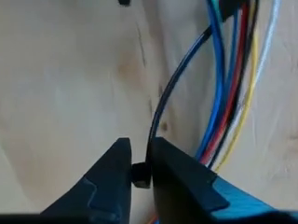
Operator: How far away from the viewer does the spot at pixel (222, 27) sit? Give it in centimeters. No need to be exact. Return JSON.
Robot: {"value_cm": 15}
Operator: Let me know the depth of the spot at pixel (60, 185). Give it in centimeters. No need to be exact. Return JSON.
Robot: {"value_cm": 17}
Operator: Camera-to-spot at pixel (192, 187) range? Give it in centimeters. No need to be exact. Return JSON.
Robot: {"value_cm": 7}
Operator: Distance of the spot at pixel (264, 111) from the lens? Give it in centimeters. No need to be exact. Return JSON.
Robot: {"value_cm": 18}
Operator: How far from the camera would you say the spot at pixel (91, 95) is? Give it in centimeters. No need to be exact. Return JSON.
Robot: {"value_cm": 15}
